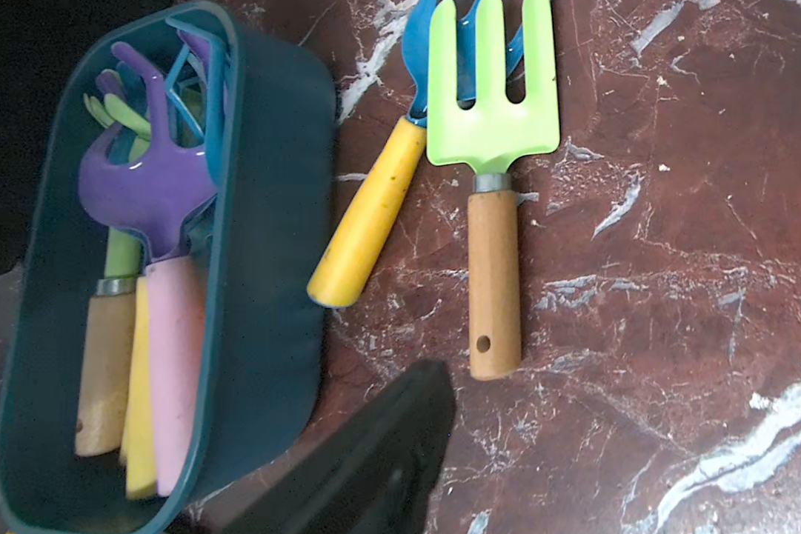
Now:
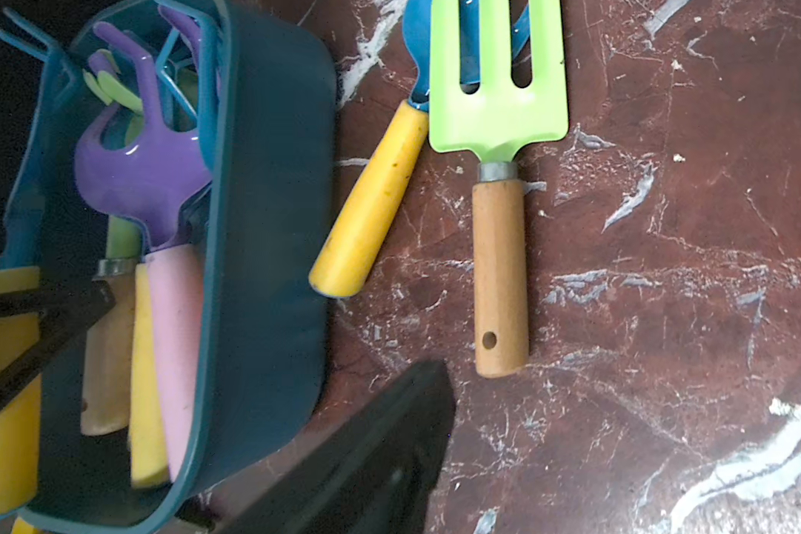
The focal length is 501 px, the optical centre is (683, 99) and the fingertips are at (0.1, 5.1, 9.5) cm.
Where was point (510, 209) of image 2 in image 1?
[504, 218]
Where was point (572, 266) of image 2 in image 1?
[563, 272]
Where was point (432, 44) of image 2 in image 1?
[430, 63]
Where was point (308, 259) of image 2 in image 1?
[307, 270]
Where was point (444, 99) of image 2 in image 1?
[441, 115]
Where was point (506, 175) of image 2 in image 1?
[500, 186]
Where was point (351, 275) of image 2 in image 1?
[349, 284]
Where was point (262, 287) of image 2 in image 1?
[261, 298]
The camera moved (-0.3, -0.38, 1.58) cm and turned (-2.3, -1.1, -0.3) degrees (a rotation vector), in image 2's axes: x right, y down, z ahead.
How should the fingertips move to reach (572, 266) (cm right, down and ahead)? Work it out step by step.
Same point in image 1: (563, 272)
Lens distortion: small
Without the rotation = (563, 272) rotated by (2.3, 1.1, 0.3) degrees = (574, 248)
Disparity in y = 248 - 266 = -18 px
Pixels from centre = 248 - 99 = 149 px
Depth = (focal length × move down - pixels from centre × move ahead) / disparity = (501 × (-0.38) - 149 × 1.58) / (-18) = (-190.38 - 235.42) / (-18) = -425.8 / (-18) = 23.7 cm
Right of the camera ≈ -5.2 cm
Down from the camera ≈ 7.3 cm
From the fingertips = (right, down, depth) - fingertips = (-5.2, 7.3, 23.7) - (0.1, 5.1, 9.5) = (-5.3, 2.2, 14.2) cm
Between the fingers? no
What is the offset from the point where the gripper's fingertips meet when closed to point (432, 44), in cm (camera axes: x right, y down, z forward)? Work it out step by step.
Same point in image 1: (430, 63)
Lens distortion: small
Without the rotation = (430, 63) rotated by (2.3, 1.1, 0.3) degrees = (441, 42)
Disparity in x = 441 - 432 = 9 px, too small to triangulate
Depth by eye ≈ 25.9 cm
Right of the camera ≈ -13.0 cm
Down from the camera ≈ -2.6 cm
From the fingertips = (right, down, depth) - fingertips = (-13.0, -2.6, 25.9) - (0.1, 5.1, 9.5) = (-13.1, -7.7, 16.4) cm
Between the fingers? no
